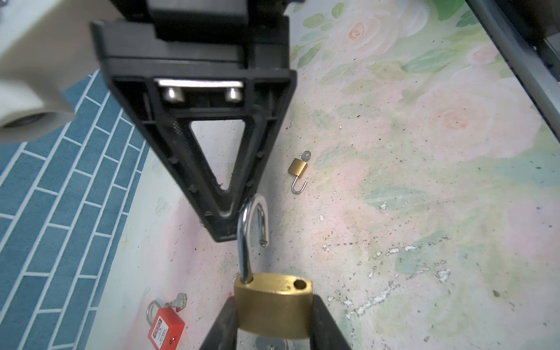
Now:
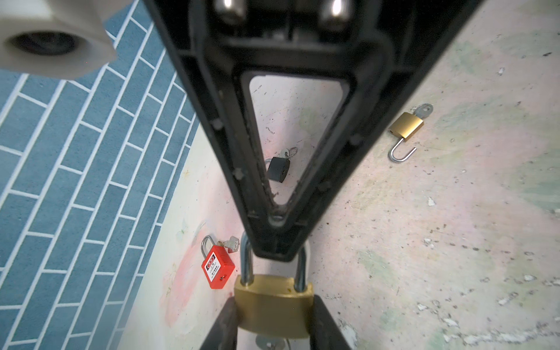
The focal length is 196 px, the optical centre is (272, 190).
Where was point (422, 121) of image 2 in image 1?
[305, 162]
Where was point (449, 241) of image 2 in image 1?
[336, 243]
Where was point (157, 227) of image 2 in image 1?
[92, 313]
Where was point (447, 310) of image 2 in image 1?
[344, 294]
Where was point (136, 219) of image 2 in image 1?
[62, 309]
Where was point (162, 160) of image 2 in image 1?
[95, 234]
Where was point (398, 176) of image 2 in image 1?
[300, 203]
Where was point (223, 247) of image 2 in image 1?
[170, 308]
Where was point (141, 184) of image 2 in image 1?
[68, 266]
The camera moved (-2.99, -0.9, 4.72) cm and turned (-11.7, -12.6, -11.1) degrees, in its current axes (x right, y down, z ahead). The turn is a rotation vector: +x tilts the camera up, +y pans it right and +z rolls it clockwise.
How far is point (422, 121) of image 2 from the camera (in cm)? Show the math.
Match in image 1: (305, 162)
Lens distortion: small
Corrected for the turn = (305, 162) rotated by (11.7, 12.6, 11.1) degrees = (364, 128)
Shift in x = 364 − 422 = -58 px
Pixels from centre = 364 − 272 = 92 px
Depth = (focal length × move right − pixels from centre × move ahead) / shift = (196 × (-2.99) − 92 × 4.72) / (-58) = (-586.04 − 434.24) / (-58) = -1020.28 / (-58) = 17.6 cm
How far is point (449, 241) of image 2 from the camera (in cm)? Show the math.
Match in image 1: (336, 243)
Lens distortion: small
Corrected for the turn = (336, 243) rotated by (11.7, 12.6, 11.1) degrees = (375, 221)
Shift in x = 375 − 449 = -74 px
Pixels from centre = 375 − 272 = 103 px
Depth = (focal length × move right − pixels from centre × move ahead) / shift = (196 × (-2.99) − 103 × 4.72) / (-74) = (-586.04 − 486.16) / (-74) = -1072.2 / (-74) = 14.5 cm
